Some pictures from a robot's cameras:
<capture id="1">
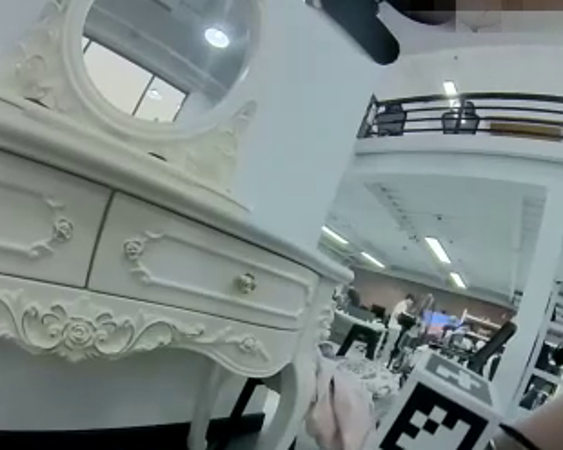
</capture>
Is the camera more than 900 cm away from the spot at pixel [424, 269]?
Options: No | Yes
No
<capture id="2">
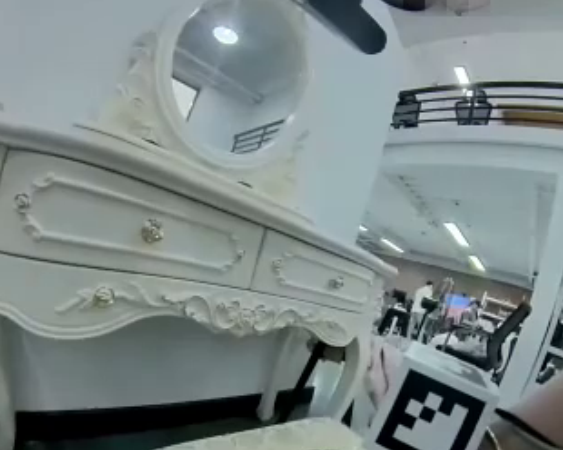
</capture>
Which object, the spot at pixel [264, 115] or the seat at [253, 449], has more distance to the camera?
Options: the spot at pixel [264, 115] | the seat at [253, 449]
the spot at pixel [264, 115]
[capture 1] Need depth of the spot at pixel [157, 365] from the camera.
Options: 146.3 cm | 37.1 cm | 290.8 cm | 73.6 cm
73.6 cm
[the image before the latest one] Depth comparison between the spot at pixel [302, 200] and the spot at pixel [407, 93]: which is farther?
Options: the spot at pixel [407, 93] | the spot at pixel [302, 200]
the spot at pixel [407, 93]
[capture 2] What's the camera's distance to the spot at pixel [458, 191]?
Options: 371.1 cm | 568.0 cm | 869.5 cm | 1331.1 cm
371.1 cm
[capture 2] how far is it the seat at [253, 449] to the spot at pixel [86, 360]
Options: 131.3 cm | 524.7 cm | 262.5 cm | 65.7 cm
65.7 cm
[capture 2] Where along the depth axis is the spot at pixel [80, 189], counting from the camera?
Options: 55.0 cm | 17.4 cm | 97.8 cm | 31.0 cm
31.0 cm
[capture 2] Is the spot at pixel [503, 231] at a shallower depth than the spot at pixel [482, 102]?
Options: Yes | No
No
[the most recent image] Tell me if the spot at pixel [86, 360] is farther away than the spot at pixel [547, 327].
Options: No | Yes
No
